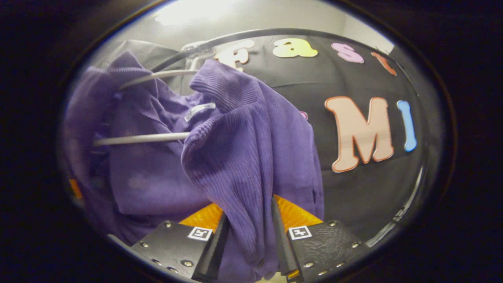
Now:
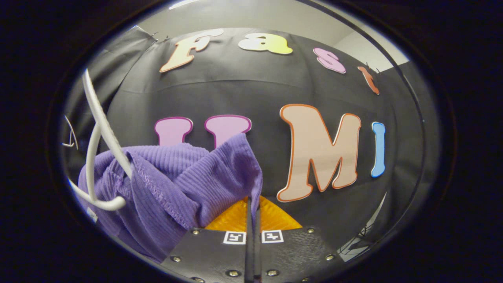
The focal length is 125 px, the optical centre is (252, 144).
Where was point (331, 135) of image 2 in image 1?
[365, 116]
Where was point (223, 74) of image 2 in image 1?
[275, 81]
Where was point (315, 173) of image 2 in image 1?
[358, 148]
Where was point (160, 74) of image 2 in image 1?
hidden
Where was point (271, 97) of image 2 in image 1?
[316, 94]
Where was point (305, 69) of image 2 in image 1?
[332, 66]
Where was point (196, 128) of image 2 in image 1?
hidden
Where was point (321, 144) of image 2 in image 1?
[359, 124]
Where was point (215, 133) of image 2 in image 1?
hidden
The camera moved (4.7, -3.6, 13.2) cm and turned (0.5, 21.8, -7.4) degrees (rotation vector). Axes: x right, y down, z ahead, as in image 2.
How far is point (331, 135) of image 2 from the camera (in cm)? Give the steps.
Same point in image 1: (365, 116)
Lens distortion: too large to triangulate
Depth by eye ≈ 32.3 cm
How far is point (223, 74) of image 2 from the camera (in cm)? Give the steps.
Same point in image 1: (275, 81)
Lens distortion: too large to triangulate
Depth by eye ≈ 32.9 cm
